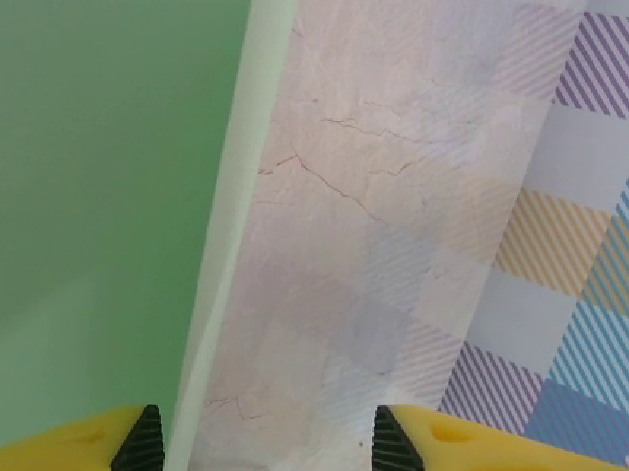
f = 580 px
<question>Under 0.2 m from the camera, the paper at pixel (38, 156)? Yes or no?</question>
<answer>Yes</answer>
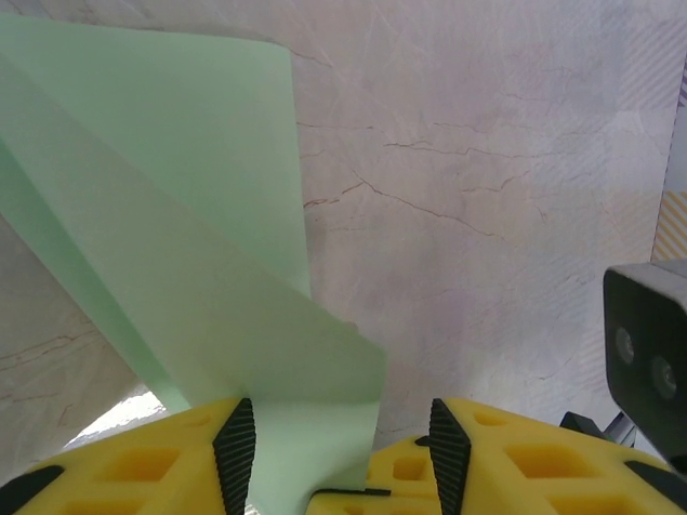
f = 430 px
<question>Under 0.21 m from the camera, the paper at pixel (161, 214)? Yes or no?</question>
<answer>Yes</answer>
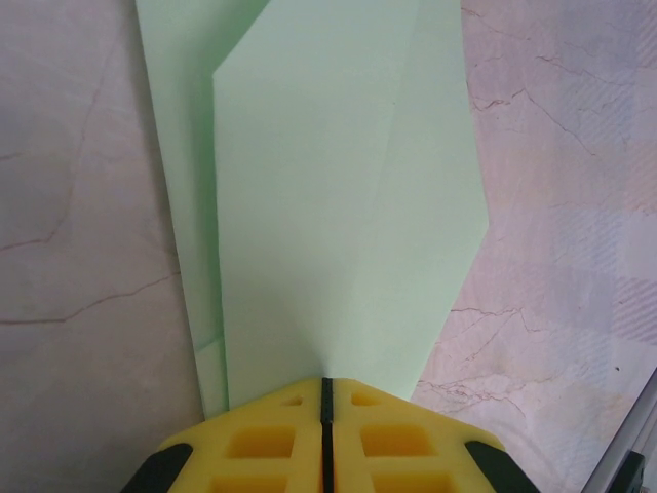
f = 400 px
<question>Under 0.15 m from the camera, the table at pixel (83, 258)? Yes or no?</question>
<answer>Yes</answer>
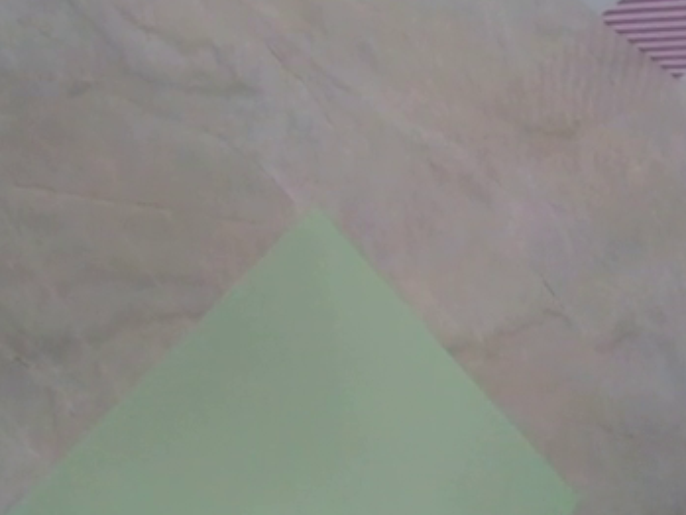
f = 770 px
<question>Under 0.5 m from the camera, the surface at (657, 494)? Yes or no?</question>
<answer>Yes</answer>
